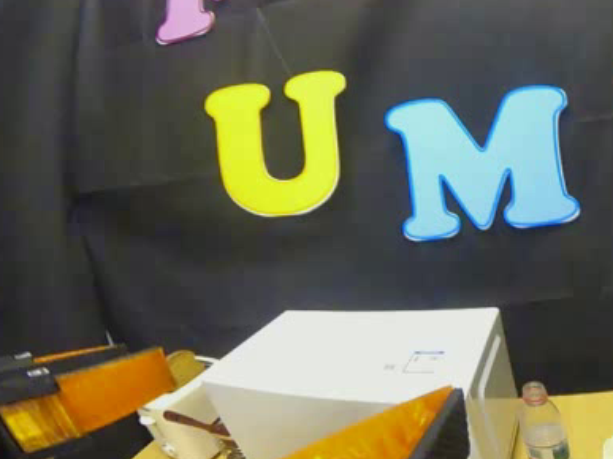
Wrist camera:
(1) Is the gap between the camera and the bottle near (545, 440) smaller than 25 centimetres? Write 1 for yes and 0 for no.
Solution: 0
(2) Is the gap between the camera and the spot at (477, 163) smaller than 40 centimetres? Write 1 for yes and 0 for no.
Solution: 0
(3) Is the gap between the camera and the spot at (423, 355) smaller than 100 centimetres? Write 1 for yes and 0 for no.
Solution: 1
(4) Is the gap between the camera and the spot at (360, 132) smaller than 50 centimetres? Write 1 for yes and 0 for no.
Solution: 0
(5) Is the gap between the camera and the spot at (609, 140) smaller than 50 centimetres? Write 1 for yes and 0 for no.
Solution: 0
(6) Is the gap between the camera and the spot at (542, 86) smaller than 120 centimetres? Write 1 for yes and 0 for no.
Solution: 1
